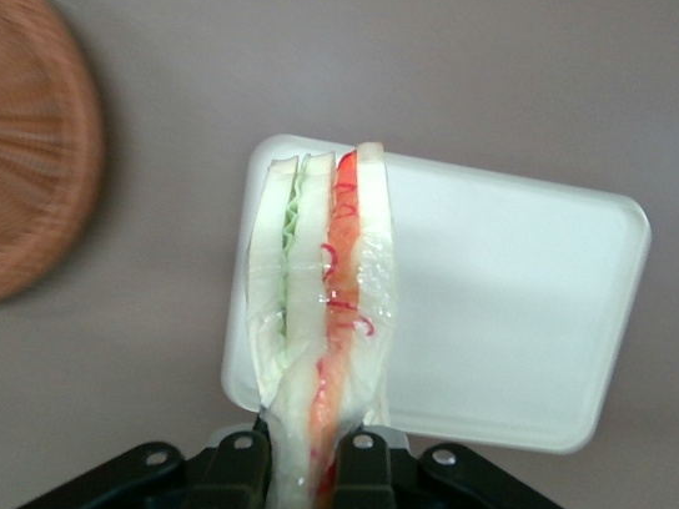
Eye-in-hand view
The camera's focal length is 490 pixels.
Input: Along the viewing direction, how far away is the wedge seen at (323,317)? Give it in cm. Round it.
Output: 14 centimeters
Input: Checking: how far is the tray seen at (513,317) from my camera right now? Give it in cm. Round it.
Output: 47 centimeters
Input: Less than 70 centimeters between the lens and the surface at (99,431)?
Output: yep
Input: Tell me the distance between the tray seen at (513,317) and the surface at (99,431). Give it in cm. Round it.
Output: 42 centimeters
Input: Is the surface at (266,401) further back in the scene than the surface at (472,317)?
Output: nope
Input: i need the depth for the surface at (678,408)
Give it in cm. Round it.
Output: 50 centimeters
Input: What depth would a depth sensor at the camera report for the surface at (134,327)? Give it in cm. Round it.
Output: 47 centimeters
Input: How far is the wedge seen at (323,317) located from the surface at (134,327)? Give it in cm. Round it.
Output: 38 centimeters
